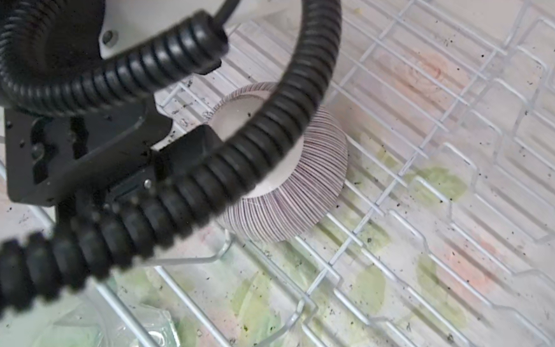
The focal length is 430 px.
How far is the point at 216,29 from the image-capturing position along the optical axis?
106 millimetres

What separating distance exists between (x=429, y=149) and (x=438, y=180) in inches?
0.97

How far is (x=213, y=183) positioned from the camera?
0.309 ft

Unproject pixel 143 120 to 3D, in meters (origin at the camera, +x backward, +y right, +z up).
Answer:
(-0.159, -0.043, 0.017)

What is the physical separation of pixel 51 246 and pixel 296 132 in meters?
0.051

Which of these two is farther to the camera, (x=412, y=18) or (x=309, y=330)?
(x=412, y=18)

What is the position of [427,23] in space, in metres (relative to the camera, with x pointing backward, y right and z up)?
(-0.351, 0.132, 0.123)

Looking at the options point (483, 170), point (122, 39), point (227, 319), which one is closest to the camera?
point (122, 39)

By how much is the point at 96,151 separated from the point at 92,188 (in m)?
0.024

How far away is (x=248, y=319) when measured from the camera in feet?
1.106

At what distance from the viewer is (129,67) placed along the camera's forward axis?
11.2cm

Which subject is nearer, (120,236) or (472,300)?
(120,236)

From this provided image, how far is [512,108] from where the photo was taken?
310mm

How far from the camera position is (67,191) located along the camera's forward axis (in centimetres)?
18.2

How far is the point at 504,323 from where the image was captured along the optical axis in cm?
27.6

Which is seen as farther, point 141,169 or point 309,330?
point 309,330

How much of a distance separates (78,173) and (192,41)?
89 mm

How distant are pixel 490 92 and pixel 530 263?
130 millimetres

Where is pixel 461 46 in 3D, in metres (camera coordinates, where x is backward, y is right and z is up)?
(-0.336, 0.157, 0.101)

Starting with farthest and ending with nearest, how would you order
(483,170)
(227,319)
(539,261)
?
(227,319) > (483,170) > (539,261)

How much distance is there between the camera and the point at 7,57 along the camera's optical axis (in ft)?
0.457

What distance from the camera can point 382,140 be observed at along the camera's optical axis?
33.7 cm

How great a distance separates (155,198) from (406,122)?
0.274m
